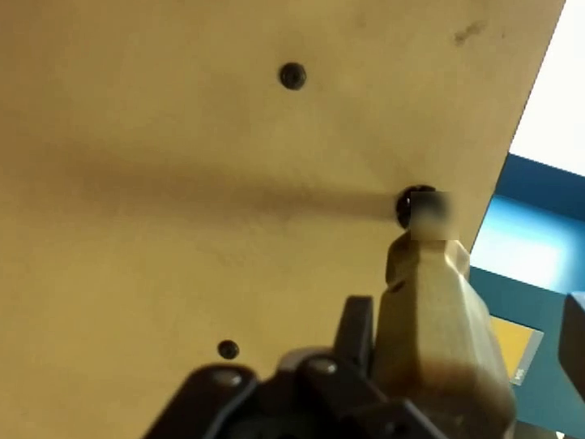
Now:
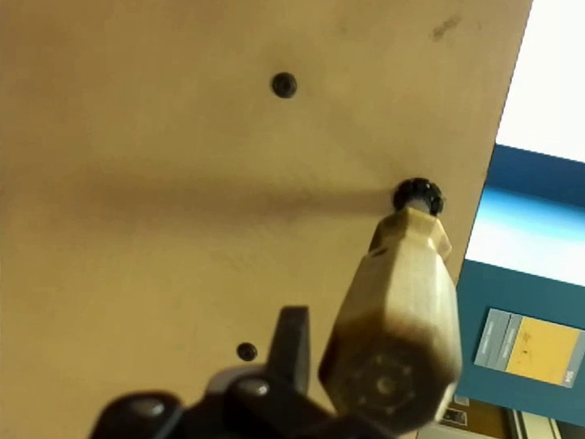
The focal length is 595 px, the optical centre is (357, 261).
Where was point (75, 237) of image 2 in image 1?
[50, 217]
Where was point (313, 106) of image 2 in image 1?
[322, 101]
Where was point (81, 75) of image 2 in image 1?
[70, 43]
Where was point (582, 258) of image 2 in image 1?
[539, 259]
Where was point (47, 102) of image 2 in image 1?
[29, 69]
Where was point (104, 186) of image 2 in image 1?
[86, 165]
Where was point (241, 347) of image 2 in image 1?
[223, 345]
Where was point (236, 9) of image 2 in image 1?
out of view
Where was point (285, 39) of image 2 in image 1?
[298, 27]
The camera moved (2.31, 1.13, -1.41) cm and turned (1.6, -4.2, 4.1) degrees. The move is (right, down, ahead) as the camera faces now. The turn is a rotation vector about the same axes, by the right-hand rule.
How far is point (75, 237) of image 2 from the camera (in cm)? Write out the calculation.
Same point in image 1: (50, 217)
Lens distortion: small
Without the rotation = (50, 217) rotated by (-1.6, 4.2, -4.1) degrees = (102, 255)
Disparity in x = 102 - 75 = 27 px
Pixels from centre = 102 - 357 = -255 px
Depth = (focal length × move right - pixels from centre × move ahead) / disparity = (595 × 2.31 - (-255) × (-1.41)) / 27 = (1374.45 - 359.55) / 27 = 1014.9 / 27 = 37.6 cm
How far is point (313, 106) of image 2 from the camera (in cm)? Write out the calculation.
Same point in image 1: (322, 101)
Lens distortion: small
Without the rotation = (322, 101) rotated by (-1.6, 4.2, -4.1) degrees = (355, 120)
Disparity in x = 355 - 313 = 42 px
Pixels from centre = 355 - 357 = -2 px
Depth = (focal length × move right - pixels from centre × move ahead) / disparity = (595 × 2.31 - (-2) × (-1.41)) / 42 = (1374.45 - 2.82) / 42 = 1371.63 / 42 = 32.7 cm
